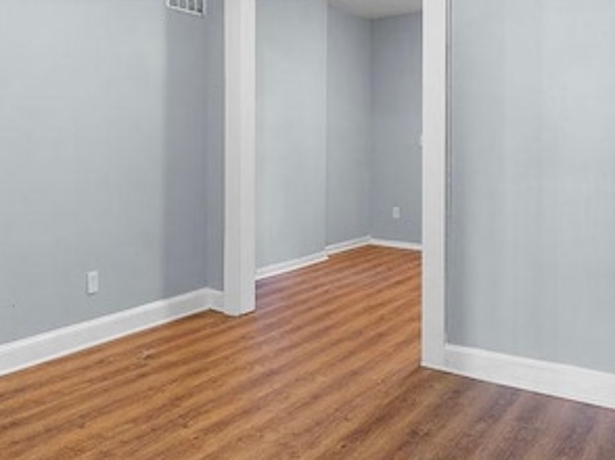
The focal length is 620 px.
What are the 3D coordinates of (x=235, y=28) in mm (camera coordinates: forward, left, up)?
(4177, 508, 1394)

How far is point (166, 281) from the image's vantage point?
411 centimetres

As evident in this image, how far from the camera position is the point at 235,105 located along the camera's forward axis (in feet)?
13.9

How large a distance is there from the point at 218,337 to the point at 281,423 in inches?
46.9

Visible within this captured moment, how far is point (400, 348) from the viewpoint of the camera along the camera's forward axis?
12.6 feet

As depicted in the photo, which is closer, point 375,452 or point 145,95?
point 375,452

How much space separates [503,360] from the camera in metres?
3.41

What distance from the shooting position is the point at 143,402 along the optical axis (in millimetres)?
2843

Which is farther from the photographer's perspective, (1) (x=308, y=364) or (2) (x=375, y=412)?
(1) (x=308, y=364)

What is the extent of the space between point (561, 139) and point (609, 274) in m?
0.65

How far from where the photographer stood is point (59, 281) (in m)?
3.33

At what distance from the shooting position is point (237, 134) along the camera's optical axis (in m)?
4.24

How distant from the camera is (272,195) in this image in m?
5.83

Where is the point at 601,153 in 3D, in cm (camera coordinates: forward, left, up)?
(313, -130, 37)

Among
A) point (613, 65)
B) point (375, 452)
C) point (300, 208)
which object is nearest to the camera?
point (375, 452)

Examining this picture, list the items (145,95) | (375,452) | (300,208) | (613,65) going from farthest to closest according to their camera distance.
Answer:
1. (300,208)
2. (145,95)
3. (613,65)
4. (375,452)

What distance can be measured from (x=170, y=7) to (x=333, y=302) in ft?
8.04

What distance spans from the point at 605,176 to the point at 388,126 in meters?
4.66

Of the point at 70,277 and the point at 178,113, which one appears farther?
the point at 178,113

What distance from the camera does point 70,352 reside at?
11.1 ft

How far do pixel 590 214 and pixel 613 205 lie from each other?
10 centimetres

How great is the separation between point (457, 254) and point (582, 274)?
1.87 ft

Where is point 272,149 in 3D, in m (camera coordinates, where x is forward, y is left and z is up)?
(5.81, 0.35, 0.76)
